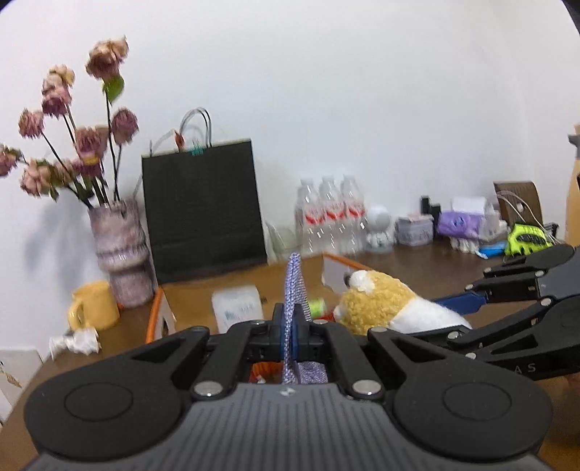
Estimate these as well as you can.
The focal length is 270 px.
whats closer to the camera point (366,417) or point (506,276) -> Point (366,417)
Tell me how much more distant point (428,42) is than point (339,295). -> 9.6in
Point (332,194) vs point (224,361): how much deeper into the scene is the first? -> 25.5in
Is point (453,210) nearer than 60in to the camera or not? -> Yes
Between point (339,295) and point (366,417), how far is it? -> 18.4in
